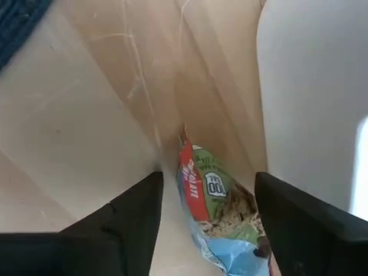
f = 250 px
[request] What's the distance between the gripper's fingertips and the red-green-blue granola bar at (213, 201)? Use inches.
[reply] 0.3 in
